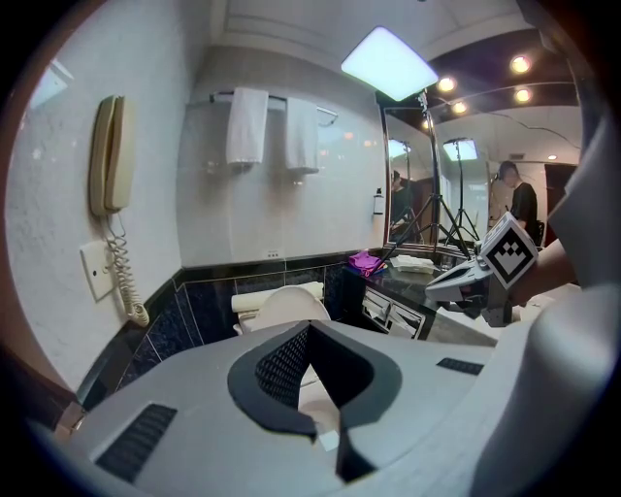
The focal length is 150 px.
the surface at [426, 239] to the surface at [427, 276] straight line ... 338 mm
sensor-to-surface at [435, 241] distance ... 766 mm
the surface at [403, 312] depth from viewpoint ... 507 mm
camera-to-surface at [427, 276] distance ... 673 mm
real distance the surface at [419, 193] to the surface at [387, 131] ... 612 mm
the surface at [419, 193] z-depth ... 1086 mm
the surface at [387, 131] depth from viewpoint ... 831 mm
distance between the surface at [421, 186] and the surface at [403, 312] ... 1189 mm
